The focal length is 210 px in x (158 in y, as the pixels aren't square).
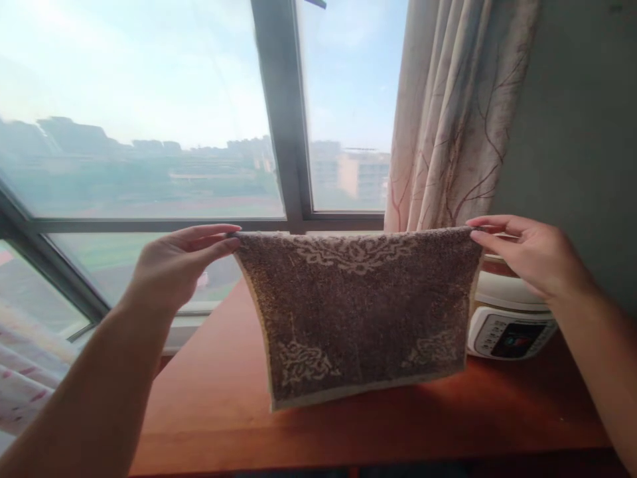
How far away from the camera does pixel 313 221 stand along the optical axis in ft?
2.591

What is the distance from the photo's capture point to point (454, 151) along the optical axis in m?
0.516

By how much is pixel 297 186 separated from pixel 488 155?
54.1 cm

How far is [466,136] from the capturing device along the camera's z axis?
467 mm

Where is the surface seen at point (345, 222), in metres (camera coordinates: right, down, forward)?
(0.100, -0.079, 0.770)

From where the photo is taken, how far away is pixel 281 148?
2.041ft

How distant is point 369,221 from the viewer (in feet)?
2.454

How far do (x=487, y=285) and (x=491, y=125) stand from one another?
47.7cm

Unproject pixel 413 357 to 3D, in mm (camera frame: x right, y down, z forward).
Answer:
(153, 253, 322)

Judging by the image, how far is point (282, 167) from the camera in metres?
0.657

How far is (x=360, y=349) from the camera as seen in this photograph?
33.7cm

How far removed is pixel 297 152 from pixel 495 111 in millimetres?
504

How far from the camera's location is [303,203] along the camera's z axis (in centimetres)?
73.9

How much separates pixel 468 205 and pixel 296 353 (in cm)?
59.6

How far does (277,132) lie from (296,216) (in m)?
0.327

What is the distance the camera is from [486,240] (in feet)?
0.702

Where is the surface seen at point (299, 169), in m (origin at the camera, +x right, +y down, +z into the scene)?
(-0.054, -0.282, 0.656)

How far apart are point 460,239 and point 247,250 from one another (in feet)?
0.905
